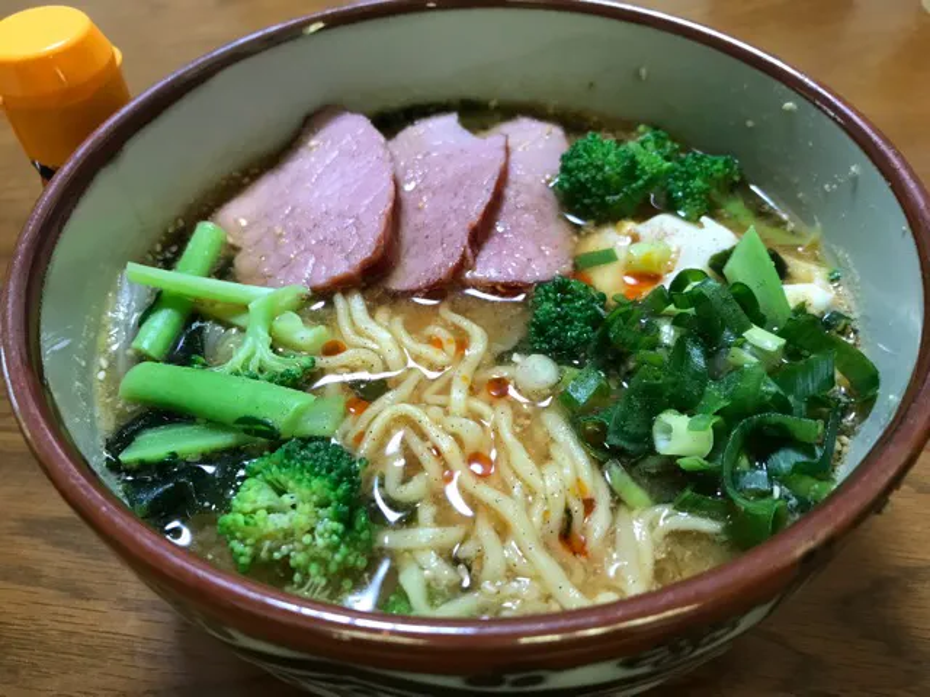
**What does the pink meat slice seen at 317,208 measure across?
A) 4 inches
B) 1 inch
C) 2 inches**
C

**If you measured the broccoli floret seen at 255,321 with a tape, what would you get along its longest side?
A) 1 inch
B) 2 inches
C) 3 inches**
B

**The broccoli floret seen at 255,321 — depth?
A) 11 inches
B) 43 inches
C) 22 inches
D) 6 inches**
A

**Estimate the distance from the camera to the pink meat slice seen at 317,208.
A) 6 inches
B) 3 inches
C) 12 inches**
C

